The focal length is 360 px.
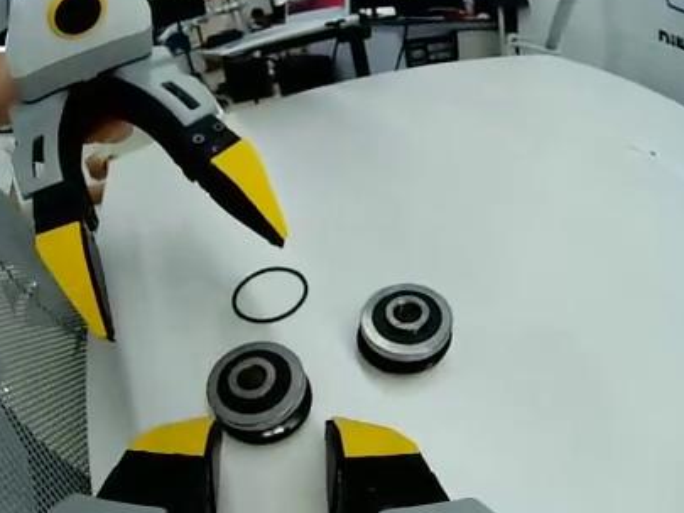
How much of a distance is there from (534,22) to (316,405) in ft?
8.002

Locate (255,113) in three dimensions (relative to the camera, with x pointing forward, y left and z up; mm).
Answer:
(500, 125, 217)

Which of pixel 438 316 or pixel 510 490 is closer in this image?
pixel 510 490

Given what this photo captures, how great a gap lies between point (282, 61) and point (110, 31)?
262.0cm

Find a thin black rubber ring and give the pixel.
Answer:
[271,294]

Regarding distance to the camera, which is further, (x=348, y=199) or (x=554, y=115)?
(x=554, y=115)

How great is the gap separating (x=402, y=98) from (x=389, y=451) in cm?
48.9

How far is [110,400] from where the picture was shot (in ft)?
0.477

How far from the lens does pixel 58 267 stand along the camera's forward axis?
0.101 m

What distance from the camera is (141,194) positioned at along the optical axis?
1.085 ft

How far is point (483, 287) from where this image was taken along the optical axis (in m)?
0.190

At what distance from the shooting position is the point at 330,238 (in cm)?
23.6

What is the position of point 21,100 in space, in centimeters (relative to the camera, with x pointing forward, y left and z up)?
(11.1, 15.5, 7.9)

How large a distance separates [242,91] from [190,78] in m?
3.340

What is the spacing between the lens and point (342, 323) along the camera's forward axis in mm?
181

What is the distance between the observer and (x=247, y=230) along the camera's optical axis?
25.5cm

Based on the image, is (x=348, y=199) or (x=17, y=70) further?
(x=348, y=199)

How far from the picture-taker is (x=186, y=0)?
238.3cm
